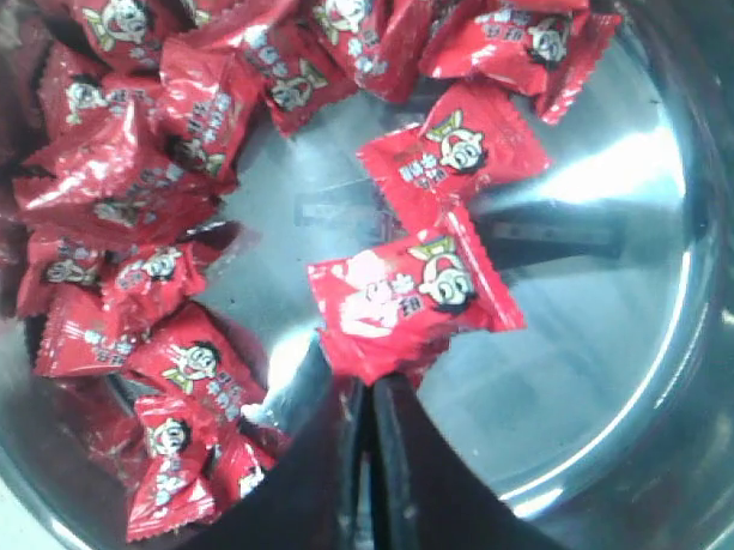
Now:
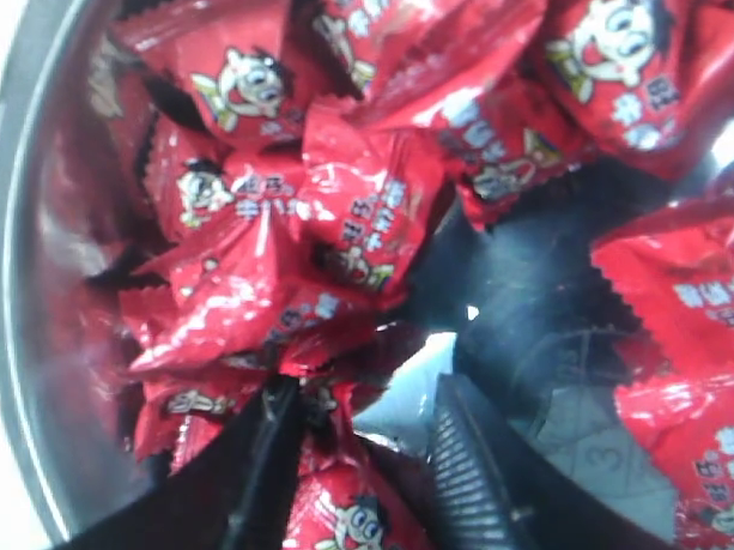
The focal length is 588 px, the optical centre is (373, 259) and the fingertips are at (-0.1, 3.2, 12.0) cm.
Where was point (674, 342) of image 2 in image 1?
[401, 207]
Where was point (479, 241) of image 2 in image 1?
[287, 147]
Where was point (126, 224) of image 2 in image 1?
[16, 135]
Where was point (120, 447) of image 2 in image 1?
[1, 319]
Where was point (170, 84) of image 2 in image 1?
[66, 15]
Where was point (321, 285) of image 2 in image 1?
[170, 160]
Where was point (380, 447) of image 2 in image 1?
[216, 314]
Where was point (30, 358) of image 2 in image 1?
out of view
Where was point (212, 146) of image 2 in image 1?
[93, 68]
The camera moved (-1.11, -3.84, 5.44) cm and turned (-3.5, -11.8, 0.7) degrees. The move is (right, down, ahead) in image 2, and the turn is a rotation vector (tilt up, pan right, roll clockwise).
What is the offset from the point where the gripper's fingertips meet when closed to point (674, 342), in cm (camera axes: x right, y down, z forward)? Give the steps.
Same point in image 1: (401, 207)
Lens distortion: small
With the camera's turn undone = (401, 207) rotated by (3.5, 11.8, -0.7) degrees = (525, 167)
Parallax in y = 167 - 342 = -175 px
Pixels from centre = 167 - 259 = -92 px
Depth = (focal length * move down - pixels from centre * move ahead) / parallax = (588 * (-3.84) - (-92) * 5.44) / (-175) = (-2257.92 - (-500.48)) / (-175) = -1757.44 / (-175) = 10.0 cm
Right of the camera = (x - centre x) * depth / focal length = (674 - 373) * 10.0 / 588 = 5.1 cm
Down from the camera = (y - centre y) * depth / focal length = (342 - 259) * 10.0 / 588 = 1.4 cm
From the fingertips = (right, down, depth) - fingertips = (5.1, 1.4, 10.0) - (-0.1, 3.2, 12.0) = (5.2, -1.8, -2.0) cm
Between the fingers? no
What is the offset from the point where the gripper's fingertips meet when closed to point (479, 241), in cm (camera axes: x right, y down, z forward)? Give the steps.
Same point in image 1: (287, 147)
Lens distortion: small
With the camera's turn undone = (287, 147) rotated by (3.5, 11.8, -0.7) degrees = (407, 111)
Parallax in y = 111 - 241 = -130 px
Pixels from centre = 111 - 259 = -148 px
Depth = (focal length * move down - pixels from centre * move ahead) / parallax = (588 * (-3.84) - (-148) * 5.44) / (-130) = (-2257.92 - (-805.12)) / (-130) = -1452.8 / (-130) = 11.2 cm
Right of the camera = (x - centre x) * depth / focal length = (479 - 373) * 11.2 / 588 = 2.0 cm
Down from the camera = (y - centre y) * depth / focal length = (241 - 259) * 11.2 / 588 = -0.3 cm
From the fingertips = (right, down, depth) - fingertips = (2.0, -0.3, 11.2) - (-0.1, 3.2, 12.0) = (2.1, -3.5, -0.8) cm
Between the fingers? no
